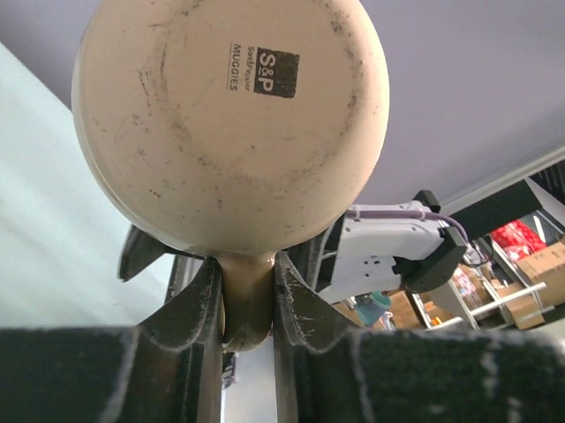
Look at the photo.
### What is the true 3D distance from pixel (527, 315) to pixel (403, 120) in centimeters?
Close to 367.5 cm.

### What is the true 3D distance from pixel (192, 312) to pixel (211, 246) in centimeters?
Close to 1.8 cm.

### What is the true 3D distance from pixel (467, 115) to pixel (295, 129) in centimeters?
Close to 78.3 cm.

